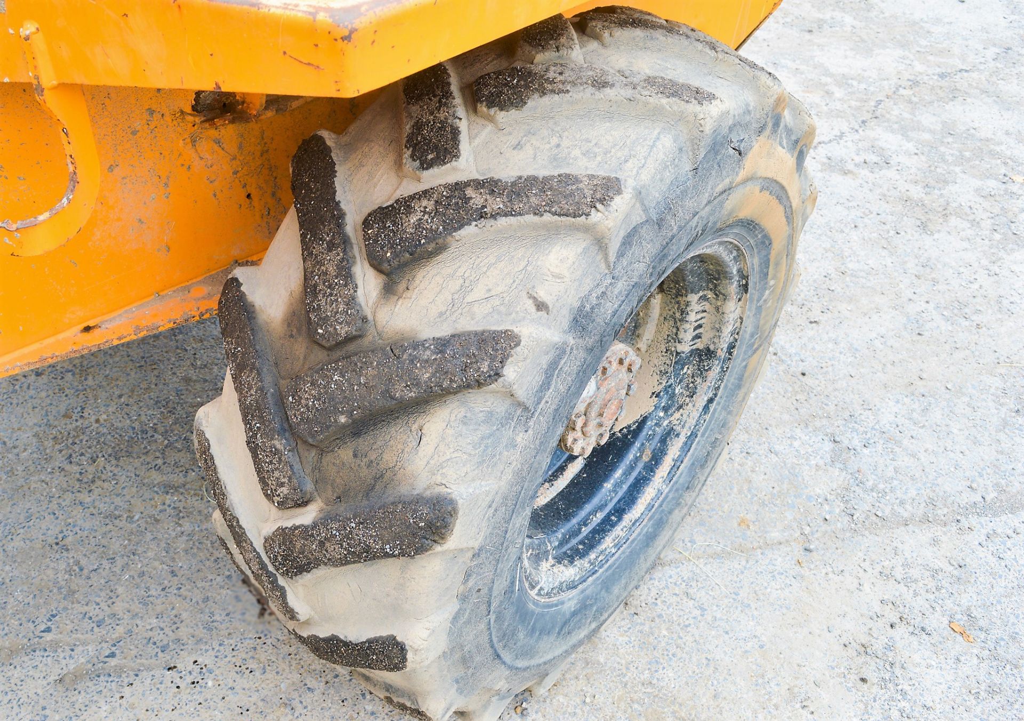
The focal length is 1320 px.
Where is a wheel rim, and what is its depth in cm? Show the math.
Location: (645, 422)
Endpoints: (541, 597), (741, 248)
Apparent span = sqrt((741 - 541)^2 + (597 - 248)^2) = 402 px
Real span: about 53.6 cm
Distance = focal length * real span / apparent span = 1320 * 53.6 / 402 = 176.0 cm
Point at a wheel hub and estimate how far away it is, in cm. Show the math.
Location: (601, 401)
Endpoints: (573, 454), (630, 348)
Apparent span = sqrt((630 - 573)^2 + (454 - 348)^2) = 120 px
Real span: about 14.8 cm
Distance = focal length * real span / apparent span = 1320 * 14.8 / 120 = 162.8 cm
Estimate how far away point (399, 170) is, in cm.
130.3
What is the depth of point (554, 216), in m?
1.265
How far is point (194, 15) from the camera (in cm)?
108.4
